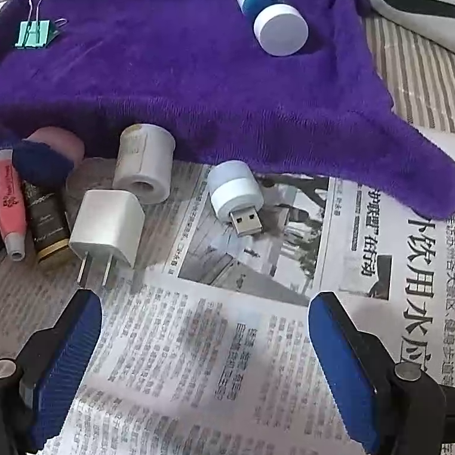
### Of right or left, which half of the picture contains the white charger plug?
left

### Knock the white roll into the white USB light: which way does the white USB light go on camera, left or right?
right

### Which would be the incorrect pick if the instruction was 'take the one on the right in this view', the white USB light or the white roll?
the white roll

